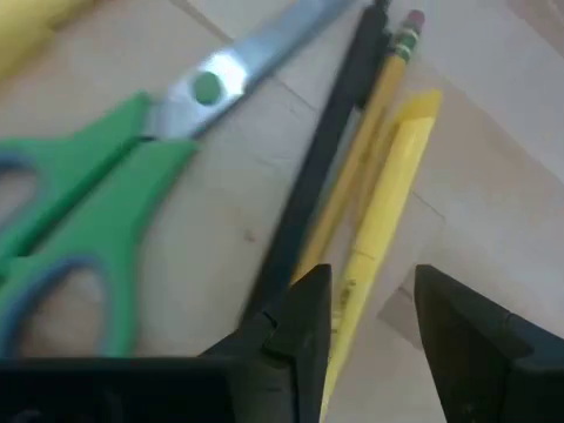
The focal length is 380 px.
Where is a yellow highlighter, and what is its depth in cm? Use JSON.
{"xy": [414, 122], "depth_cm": 13.2}
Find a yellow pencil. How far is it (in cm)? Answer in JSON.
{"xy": [405, 40], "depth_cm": 14.1}
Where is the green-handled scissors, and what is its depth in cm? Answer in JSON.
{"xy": [106, 172], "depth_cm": 11.6}
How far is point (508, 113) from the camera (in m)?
0.152
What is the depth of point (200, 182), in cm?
12.8
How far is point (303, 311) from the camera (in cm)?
7.5
